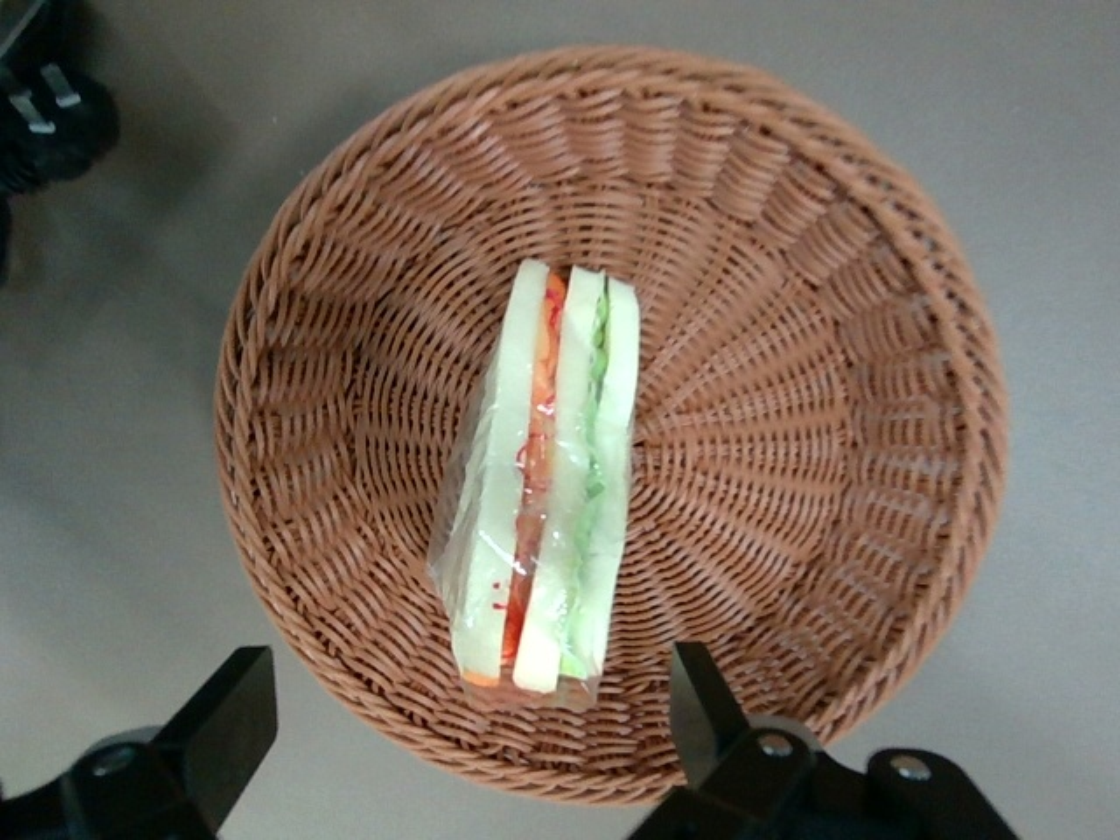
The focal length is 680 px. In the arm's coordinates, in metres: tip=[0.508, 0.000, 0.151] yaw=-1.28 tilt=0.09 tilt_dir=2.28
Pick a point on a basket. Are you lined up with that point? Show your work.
Basket: pixel (823, 317)
Where the gripper would land: (532, 583)
Error right in the picture: about 0.106 m
Error up in the picture: about 0.073 m
Picture right, in the arm's axes = (cos(yaw), sin(yaw)) = (cos(-1.28), sin(-1.28)) = (0.287, -0.958)
Picture up, in the arm's axes = (-sin(yaw), cos(yaw)) = (0.958, 0.287)
Move = error right * picture right + error up * picture up = 0.106 * (0.287, -0.958) + 0.073 * (0.958, 0.287) = (0.100, -0.081) m
Target = tip + move = (0.508, 0.000) + (0.100, -0.081) = (0.608, -0.081) m
Distance to move = sqrt(0.100^2 + (-0.081)^2) = 0.129 m
Lined up (within 0.02 m)? 0.129 >= 0.02, so no
